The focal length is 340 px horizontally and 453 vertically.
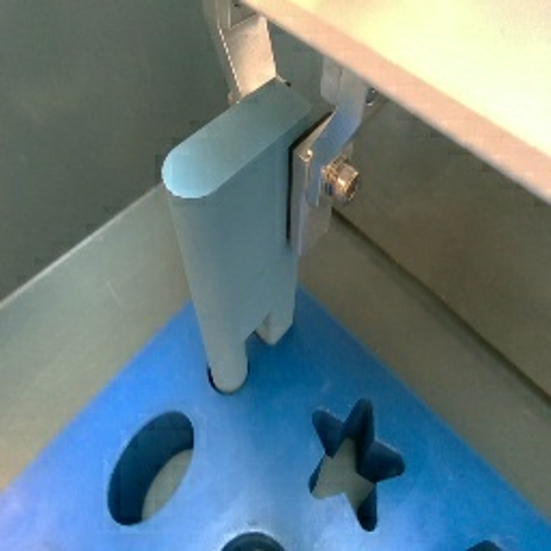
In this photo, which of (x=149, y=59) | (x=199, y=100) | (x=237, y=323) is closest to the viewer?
(x=237, y=323)

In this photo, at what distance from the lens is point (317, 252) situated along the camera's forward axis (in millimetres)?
284

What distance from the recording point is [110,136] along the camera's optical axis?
0.29m

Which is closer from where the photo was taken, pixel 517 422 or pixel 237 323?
pixel 237 323

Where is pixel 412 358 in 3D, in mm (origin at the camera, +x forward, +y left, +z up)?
(236, -101, -44)

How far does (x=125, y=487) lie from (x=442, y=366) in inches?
8.13

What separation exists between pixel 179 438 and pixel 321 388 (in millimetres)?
85

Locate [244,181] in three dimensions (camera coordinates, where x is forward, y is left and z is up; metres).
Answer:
(0.108, 0.008, 0.023)

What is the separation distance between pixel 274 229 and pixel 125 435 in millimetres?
112

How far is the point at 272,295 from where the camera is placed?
0.537ft

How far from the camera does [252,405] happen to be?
0.573ft

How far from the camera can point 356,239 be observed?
0.29m

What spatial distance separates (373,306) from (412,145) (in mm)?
98

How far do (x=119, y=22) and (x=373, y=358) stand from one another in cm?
27.2

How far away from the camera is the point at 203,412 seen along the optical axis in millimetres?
174

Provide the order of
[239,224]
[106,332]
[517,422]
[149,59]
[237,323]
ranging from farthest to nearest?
[149,59] → [106,332] → [517,422] → [237,323] → [239,224]

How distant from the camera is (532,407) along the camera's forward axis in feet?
0.71

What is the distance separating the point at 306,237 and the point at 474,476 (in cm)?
11.5

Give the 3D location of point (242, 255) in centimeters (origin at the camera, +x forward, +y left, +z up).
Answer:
(12.6, 1.0, 0.6)

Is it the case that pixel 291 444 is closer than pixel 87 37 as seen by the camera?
Yes

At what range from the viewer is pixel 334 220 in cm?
30.1

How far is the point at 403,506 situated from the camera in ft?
0.49

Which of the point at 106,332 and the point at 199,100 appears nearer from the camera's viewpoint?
the point at 106,332
